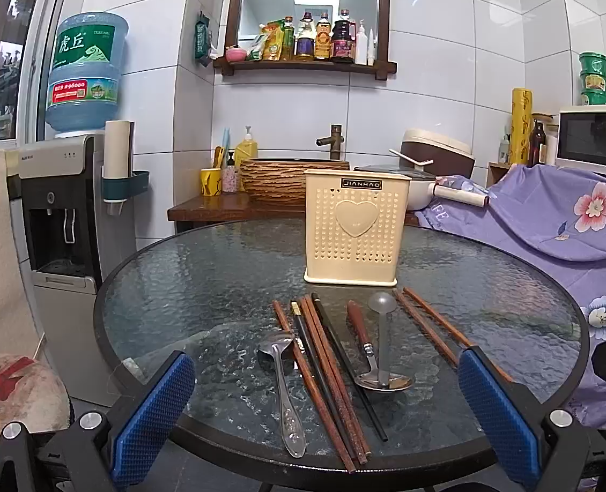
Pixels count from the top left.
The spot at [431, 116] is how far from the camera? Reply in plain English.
About 1.321 meters from the camera.
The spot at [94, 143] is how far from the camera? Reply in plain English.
About 0.766 meters from the camera.
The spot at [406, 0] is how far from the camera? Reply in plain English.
About 1.159 meters from the camera.
